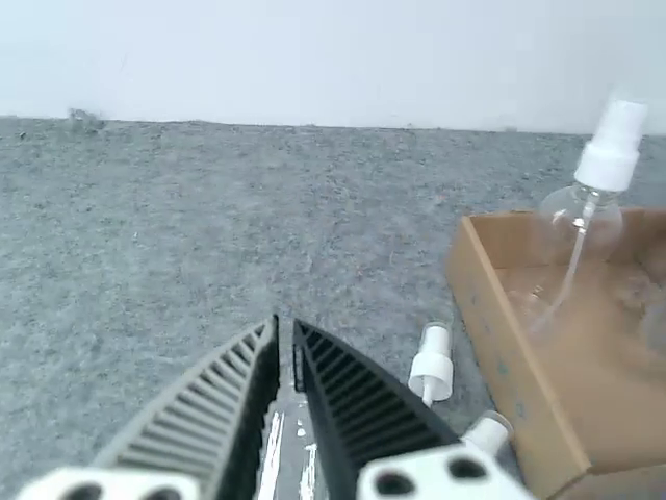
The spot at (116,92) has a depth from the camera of 550 mm.
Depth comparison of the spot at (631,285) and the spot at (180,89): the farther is the spot at (180,89).
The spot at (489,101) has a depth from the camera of 570 mm.
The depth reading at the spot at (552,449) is 255 mm.
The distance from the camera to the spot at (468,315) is 366 mm.
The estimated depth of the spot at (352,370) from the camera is 110 mm.
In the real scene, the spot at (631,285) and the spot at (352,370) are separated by 374 mm, point to point.
